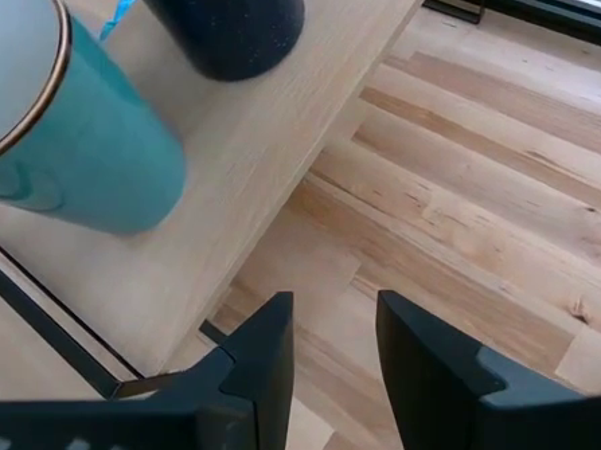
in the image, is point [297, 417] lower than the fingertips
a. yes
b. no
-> a. yes
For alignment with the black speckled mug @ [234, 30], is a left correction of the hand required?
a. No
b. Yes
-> b. Yes
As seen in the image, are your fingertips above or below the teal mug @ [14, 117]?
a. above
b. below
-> b. below
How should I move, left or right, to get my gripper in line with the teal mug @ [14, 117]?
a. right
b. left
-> b. left
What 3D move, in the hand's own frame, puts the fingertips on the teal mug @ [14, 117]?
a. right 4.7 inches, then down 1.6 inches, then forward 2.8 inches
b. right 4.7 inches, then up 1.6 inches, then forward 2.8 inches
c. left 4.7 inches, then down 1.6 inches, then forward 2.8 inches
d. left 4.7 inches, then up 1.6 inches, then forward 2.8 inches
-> d. left 4.7 inches, then up 1.6 inches, then forward 2.8 inches
